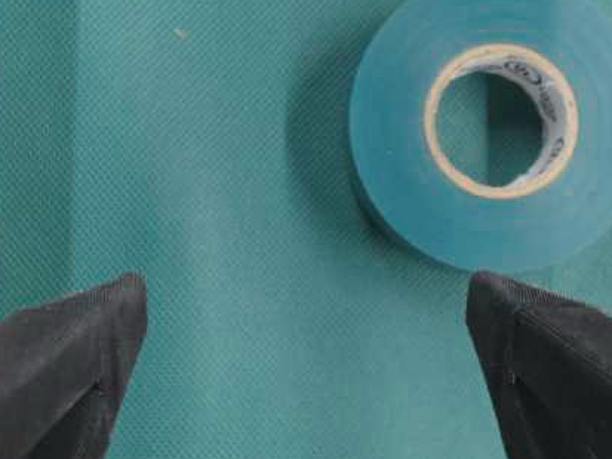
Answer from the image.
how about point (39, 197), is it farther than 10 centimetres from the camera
Yes.
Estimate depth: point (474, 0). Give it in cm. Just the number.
22.3
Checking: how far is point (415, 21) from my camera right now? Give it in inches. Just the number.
8.7
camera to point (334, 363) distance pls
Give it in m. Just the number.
0.233
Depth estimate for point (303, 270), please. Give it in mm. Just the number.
234
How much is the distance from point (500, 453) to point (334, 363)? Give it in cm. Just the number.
4.7
